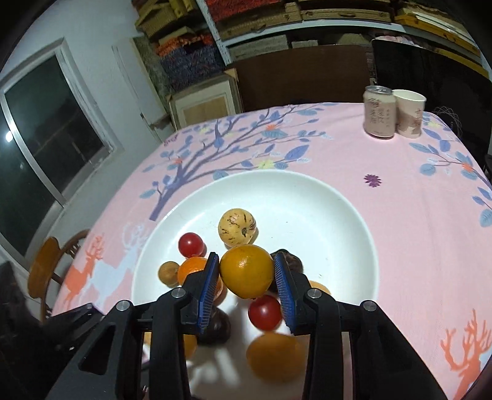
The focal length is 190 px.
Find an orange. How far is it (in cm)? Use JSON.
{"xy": [246, 271], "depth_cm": 10.8}
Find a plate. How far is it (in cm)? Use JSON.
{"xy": [323, 222], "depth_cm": 18.9}
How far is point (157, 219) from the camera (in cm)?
30.2
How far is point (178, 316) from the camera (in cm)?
6.5
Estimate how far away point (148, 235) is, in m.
0.28
